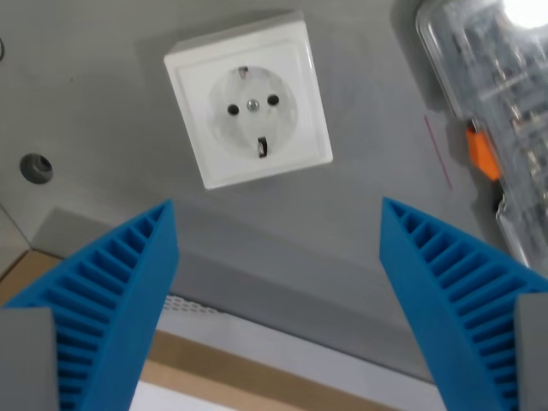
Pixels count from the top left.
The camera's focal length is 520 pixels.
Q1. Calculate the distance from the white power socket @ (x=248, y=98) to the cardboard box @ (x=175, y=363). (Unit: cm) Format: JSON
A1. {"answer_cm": 13.8}

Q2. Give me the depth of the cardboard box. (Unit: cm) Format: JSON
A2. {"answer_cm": 26.6}

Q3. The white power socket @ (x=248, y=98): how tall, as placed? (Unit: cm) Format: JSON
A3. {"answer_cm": 5.0}

